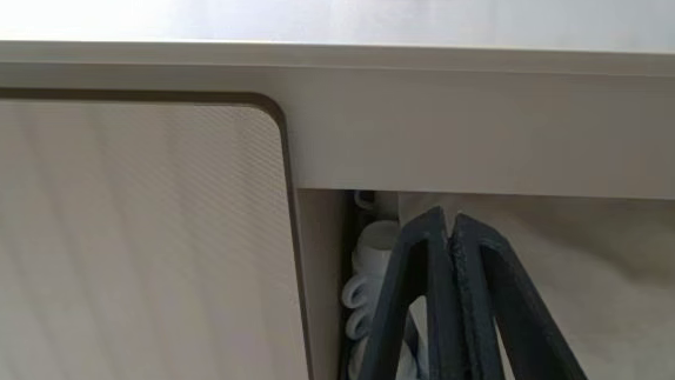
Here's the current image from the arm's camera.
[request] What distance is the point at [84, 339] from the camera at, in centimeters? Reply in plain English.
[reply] Approximately 60.2 cm.
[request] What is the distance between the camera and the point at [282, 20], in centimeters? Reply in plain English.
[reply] Roughly 46.5 cm.
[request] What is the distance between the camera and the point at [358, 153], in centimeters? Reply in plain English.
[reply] 49.0 cm or so.
